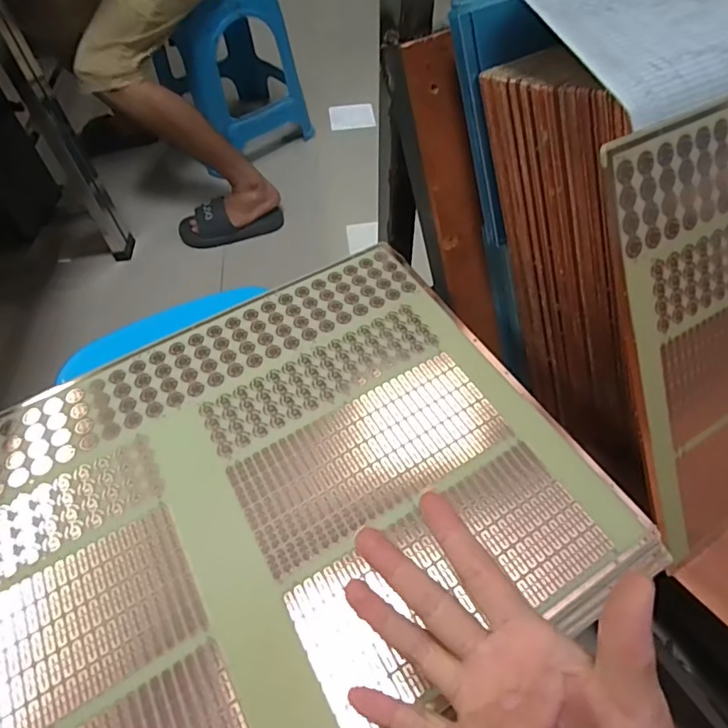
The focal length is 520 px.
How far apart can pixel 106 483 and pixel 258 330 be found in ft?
0.661

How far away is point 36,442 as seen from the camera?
0.492 meters

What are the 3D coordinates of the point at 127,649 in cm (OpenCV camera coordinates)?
(-17.4, 20.9, 39.8)

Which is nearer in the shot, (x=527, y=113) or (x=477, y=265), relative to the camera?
(x=527, y=113)

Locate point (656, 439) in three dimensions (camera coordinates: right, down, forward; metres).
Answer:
(0.267, 0.068, 0.479)

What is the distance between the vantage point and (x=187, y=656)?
0.393 metres

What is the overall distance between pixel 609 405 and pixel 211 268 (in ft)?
3.291

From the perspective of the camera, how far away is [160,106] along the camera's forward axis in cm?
114.2

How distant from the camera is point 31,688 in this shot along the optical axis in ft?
1.269

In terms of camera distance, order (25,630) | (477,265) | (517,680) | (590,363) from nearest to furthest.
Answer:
(517,680)
(25,630)
(590,363)
(477,265)

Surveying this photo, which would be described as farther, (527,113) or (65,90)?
(65,90)

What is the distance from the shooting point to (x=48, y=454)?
485mm

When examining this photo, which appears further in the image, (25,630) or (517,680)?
(25,630)

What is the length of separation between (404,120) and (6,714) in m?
0.609

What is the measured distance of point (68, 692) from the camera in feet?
1.259

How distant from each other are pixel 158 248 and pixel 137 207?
154mm

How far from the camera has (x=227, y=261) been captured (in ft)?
4.204

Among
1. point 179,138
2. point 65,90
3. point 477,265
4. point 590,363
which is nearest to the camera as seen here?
point 590,363

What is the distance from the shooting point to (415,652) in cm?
25.8

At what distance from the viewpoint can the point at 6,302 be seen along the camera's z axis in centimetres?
117.4

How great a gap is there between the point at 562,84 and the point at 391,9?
0.181 m

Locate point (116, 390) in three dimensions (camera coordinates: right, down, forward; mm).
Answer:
(-247, 25, 523)

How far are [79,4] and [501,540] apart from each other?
144.6 cm
